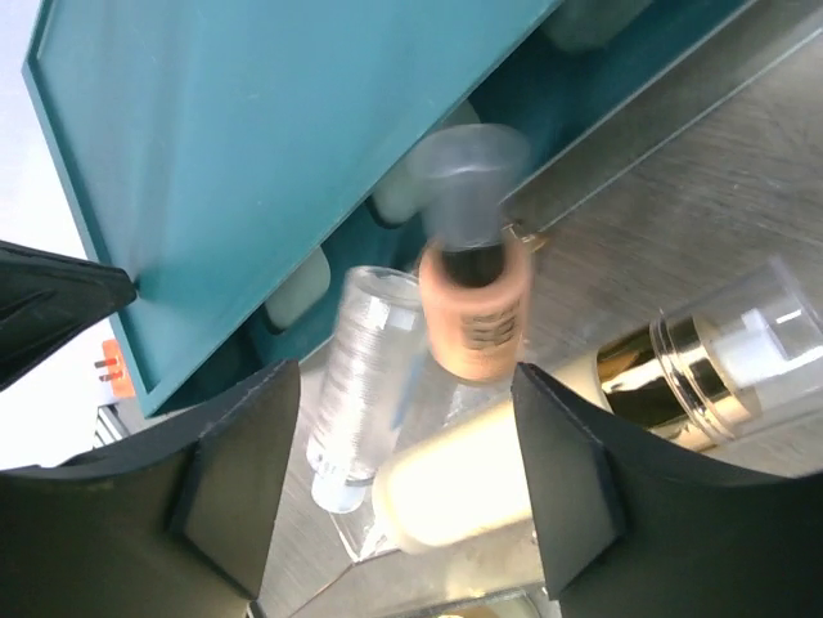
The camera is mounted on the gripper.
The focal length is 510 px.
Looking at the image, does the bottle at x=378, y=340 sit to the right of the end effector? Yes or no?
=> No
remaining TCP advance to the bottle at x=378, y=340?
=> Approximately 4.1 cm.
